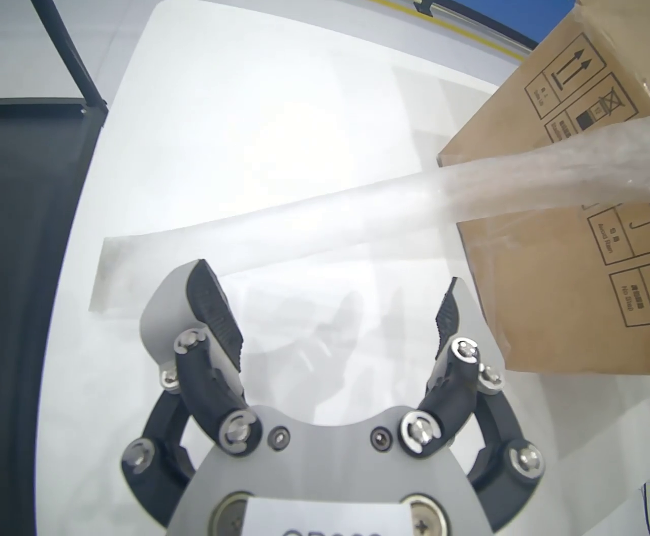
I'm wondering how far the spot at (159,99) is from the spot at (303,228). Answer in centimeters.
Around 17.5 cm.
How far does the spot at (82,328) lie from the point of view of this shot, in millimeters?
The depth is 142 mm.
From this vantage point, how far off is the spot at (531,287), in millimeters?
Around 185 mm.
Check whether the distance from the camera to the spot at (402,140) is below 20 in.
Yes.
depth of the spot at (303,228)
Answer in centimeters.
Its depth is about 20.2 cm.
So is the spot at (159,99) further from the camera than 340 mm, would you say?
No.
